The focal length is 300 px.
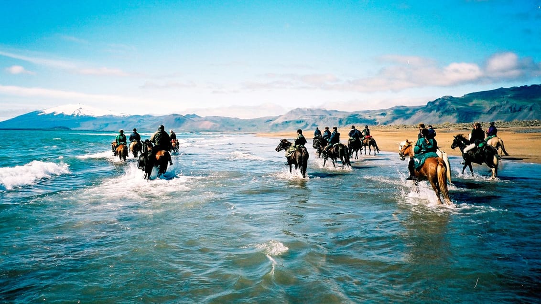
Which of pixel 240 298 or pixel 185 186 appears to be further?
pixel 185 186

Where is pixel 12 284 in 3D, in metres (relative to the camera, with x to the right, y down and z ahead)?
(-3.92, 2.01, 4.59)

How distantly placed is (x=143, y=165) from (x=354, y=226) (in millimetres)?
10607

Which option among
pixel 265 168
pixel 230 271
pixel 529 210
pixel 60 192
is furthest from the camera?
pixel 265 168

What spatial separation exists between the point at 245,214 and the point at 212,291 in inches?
166

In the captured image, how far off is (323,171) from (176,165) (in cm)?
967

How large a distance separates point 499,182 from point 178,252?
1369cm

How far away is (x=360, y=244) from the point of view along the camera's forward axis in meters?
6.18

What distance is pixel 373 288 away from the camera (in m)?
4.46

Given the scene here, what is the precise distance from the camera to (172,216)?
8219 mm

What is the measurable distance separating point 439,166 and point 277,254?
624cm

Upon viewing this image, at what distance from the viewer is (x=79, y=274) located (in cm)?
491

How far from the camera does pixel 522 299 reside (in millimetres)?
4129

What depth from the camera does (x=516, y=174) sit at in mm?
14891

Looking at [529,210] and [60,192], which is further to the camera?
[60,192]

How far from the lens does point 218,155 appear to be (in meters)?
29.5

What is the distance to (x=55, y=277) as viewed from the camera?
15.8 ft

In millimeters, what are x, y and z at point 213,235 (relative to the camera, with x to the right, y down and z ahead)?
(-1251, 1858, 6676)

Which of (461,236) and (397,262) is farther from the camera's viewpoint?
(461,236)

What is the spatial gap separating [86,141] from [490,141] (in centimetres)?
7151

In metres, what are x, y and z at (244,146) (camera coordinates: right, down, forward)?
(-3.89, -0.80, 46.00)

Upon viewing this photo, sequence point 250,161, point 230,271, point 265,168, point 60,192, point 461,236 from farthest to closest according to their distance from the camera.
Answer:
point 250,161
point 265,168
point 60,192
point 461,236
point 230,271

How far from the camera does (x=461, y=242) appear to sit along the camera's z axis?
20.4 feet
